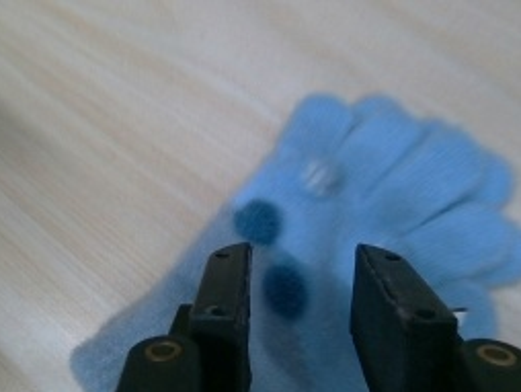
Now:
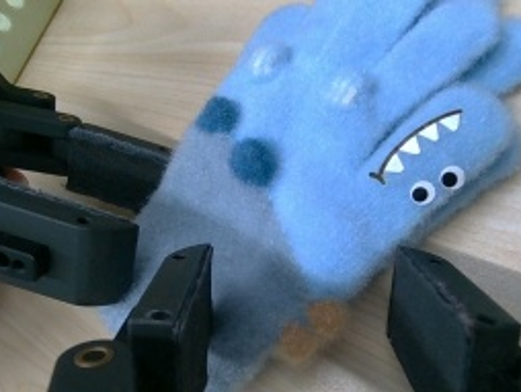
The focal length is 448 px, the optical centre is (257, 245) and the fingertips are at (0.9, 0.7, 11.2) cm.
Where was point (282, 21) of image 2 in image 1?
[322, 119]
